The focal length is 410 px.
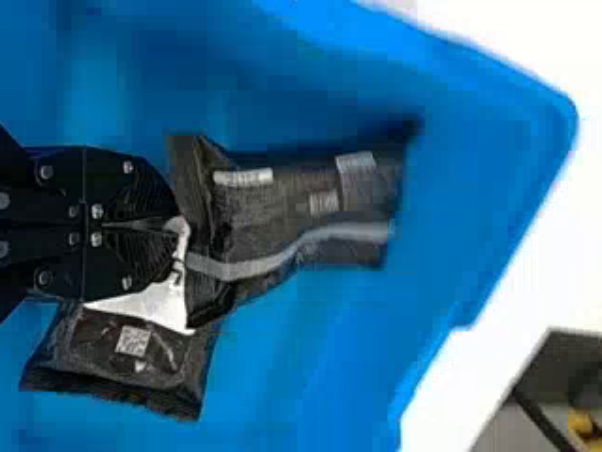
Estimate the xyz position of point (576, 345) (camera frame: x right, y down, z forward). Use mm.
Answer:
(1215, 528, 1768)

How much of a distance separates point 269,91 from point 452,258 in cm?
12.5

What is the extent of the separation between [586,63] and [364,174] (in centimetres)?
16.1

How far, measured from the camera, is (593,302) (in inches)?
65.00

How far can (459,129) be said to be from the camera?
0.203 m

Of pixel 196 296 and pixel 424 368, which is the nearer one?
pixel 196 296

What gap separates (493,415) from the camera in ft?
6.070

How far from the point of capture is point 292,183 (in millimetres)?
197

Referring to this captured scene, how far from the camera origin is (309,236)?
0.689 feet

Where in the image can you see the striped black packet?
(311,202)

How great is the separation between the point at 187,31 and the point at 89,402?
0.232 m

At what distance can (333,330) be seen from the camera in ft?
0.926

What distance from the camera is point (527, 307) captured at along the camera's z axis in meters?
0.333

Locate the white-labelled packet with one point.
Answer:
[132, 353]

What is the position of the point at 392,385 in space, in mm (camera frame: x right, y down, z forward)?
(53, 92, 235)

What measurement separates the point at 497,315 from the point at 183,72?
0.958 ft

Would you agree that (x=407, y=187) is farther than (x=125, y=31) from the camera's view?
Yes

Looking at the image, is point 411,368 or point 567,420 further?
point 567,420

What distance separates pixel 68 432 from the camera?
0.262m
